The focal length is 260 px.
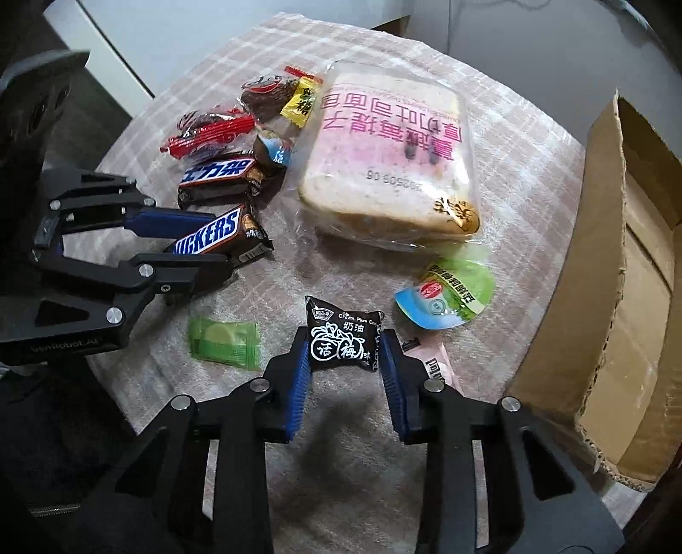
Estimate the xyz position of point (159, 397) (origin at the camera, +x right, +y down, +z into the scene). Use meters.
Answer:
(-0.121, 0.084, 0.126)

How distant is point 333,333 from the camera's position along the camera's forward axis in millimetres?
108

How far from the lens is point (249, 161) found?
14.5cm

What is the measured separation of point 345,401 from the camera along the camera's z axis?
0.384 feet

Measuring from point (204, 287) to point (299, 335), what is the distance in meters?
0.062

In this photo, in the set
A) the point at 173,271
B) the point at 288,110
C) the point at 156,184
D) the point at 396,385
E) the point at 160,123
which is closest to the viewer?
the point at 396,385

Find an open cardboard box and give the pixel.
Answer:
(630, 290)

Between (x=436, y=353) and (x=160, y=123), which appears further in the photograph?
(x=160, y=123)

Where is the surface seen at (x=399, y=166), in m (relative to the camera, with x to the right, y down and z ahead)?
(0.025, -0.045, 0.107)

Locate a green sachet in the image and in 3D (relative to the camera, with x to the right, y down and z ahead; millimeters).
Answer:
(223, 342), at (-64, 39, 127)

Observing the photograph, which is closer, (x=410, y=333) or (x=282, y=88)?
(x=410, y=333)

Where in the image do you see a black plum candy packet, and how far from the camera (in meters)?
[342,342], 0.108 meters

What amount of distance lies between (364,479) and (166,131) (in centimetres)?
32.6

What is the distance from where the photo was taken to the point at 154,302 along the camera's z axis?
144 millimetres

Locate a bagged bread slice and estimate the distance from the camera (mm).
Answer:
[382,162], 109 mm

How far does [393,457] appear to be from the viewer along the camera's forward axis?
0.106 meters

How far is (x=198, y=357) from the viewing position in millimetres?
130

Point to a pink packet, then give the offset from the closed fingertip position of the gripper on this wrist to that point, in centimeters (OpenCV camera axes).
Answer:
(435, 360), offset (4.4, 0.8, -1.1)

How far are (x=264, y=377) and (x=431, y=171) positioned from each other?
10.8 cm

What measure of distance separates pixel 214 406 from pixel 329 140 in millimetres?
120

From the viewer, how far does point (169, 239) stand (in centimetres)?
15.4

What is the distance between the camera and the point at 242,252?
13.3cm

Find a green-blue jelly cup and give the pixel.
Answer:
(447, 293)
